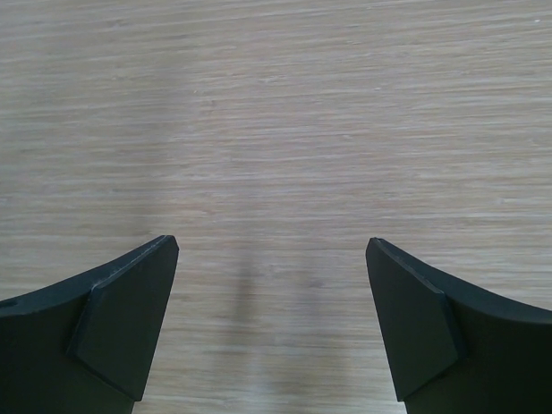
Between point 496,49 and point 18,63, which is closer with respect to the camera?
point 496,49

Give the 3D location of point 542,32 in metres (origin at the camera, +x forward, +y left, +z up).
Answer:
(0.310, -0.238, 0.156)

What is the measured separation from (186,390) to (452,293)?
0.21 meters

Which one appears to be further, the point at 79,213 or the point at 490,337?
the point at 79,213

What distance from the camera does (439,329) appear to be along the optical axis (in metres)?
0.09

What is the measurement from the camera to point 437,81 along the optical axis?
30.4cm

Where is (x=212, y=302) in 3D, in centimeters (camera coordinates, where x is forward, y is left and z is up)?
(25.6, 4.7, -7.0)

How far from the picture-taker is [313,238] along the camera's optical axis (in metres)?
0.27

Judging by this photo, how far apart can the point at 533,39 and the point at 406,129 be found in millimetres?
148

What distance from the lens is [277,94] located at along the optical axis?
32.2cm

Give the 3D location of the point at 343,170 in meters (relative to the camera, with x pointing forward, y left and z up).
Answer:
(0.283, -0.054, 0.030)

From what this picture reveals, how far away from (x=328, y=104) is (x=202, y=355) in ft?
0.75

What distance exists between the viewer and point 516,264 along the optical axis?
0.24 m

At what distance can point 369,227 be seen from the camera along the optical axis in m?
0.26

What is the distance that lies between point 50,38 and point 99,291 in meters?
0.43

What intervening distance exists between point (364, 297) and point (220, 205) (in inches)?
5.19

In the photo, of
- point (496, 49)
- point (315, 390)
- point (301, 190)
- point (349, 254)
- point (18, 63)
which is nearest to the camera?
point (315, 390)

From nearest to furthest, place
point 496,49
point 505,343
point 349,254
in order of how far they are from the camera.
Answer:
point 505,343 < point 349,254 < point 496,49

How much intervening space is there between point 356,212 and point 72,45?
36.5cm

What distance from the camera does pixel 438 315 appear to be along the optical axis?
0.281ft

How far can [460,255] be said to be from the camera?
24.5 cm

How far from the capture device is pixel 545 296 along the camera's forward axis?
227 millimetres

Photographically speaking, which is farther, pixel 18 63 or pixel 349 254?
pixel 18 63
